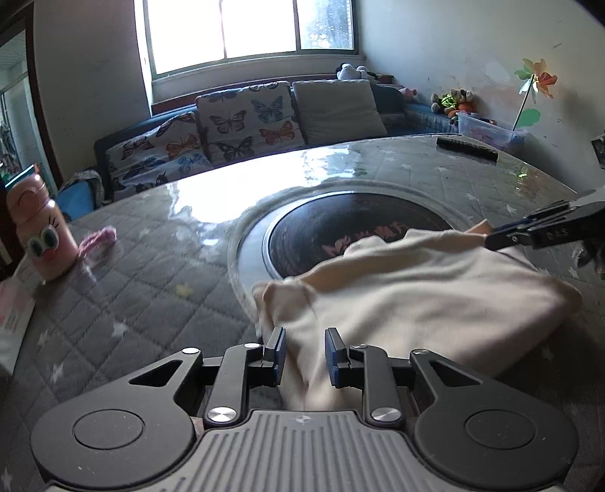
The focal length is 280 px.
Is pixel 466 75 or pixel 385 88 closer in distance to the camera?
pixel 466 75

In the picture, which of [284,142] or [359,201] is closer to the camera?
[359,201]

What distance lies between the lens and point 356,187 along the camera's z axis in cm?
41.7

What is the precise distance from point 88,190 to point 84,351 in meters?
1.45

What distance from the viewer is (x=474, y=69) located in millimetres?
1361

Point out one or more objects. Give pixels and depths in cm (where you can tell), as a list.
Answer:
- round black cooktop (340, 223): 33.7 cm
- pink cartoon bottle (38, 235)
- cream-white garment (416, 295): 20.2 cm
- quilted grey table cover (151, 288): 26.5 cm

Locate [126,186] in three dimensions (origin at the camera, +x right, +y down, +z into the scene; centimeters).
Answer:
(-99.2, -43.8, 128.3)

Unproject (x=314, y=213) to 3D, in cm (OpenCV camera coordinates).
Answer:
(1.2, -6.8, 36.0)

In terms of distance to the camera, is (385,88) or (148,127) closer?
(148,127)

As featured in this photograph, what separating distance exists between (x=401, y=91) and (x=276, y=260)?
7.751ft

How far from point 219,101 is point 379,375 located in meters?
1.82

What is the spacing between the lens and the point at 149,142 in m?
1.37

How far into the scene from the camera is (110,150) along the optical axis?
1318 mm

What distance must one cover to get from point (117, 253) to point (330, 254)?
28.6 cm

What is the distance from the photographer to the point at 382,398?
0.07 meters

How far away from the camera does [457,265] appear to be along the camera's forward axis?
0.23 metres

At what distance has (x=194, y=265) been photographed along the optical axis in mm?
290

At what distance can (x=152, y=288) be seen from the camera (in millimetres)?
264
